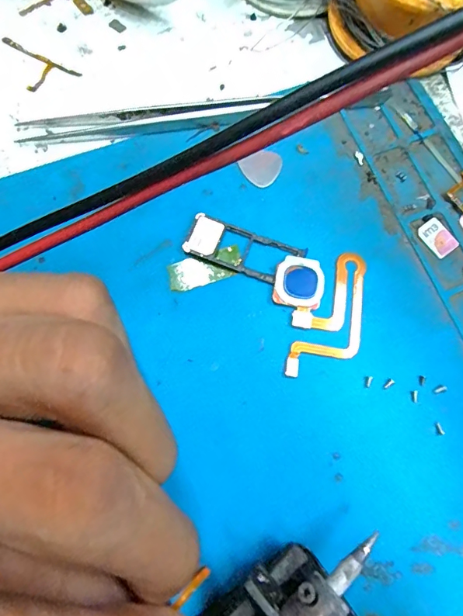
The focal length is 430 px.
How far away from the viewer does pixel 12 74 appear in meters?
0.16

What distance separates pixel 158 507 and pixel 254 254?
0.09 m

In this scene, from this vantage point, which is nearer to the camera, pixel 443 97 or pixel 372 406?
pixel 372 406

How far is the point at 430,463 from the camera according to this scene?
125mm

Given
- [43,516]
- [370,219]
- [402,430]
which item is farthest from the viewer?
[370,219]

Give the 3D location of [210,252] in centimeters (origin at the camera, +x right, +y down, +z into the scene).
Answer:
(-0.7, -1.8, 14.1)

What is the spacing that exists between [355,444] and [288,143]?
0.337ft

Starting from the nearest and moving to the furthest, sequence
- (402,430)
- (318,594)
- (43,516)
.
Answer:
1. (43,516)
2. (318,594)
3. (402,430)

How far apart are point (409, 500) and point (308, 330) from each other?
56 millimetres

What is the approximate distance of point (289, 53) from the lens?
170 millimetres

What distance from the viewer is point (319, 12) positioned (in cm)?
17.0

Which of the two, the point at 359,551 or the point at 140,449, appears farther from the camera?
the point at 359,551

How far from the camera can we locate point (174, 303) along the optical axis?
0.459 ft

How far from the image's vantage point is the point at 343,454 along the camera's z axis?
12.6 cm

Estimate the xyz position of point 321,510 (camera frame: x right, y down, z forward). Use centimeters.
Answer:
(2.5, 5.7, 12.2)

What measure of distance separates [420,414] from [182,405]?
71 millimetres

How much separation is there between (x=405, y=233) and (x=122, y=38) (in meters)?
0.13

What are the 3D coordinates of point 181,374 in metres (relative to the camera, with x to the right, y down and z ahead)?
(-0.015, 0.020, 0.133)

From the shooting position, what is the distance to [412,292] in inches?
5.49

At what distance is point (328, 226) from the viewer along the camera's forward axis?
0.482 ft

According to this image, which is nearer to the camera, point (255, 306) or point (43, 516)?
point (43, 516)

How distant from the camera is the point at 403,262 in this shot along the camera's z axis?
14.2 cm

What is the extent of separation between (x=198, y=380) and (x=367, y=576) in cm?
7.0
